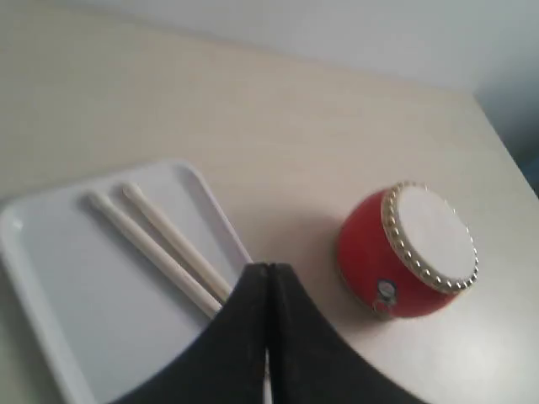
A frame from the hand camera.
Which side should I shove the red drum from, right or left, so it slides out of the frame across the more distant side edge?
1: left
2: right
2
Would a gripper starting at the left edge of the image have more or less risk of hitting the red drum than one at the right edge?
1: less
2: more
1
